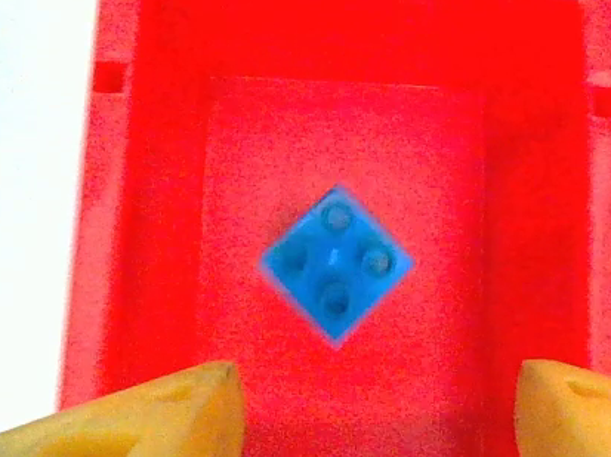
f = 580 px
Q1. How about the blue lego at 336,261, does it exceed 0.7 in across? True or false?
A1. true

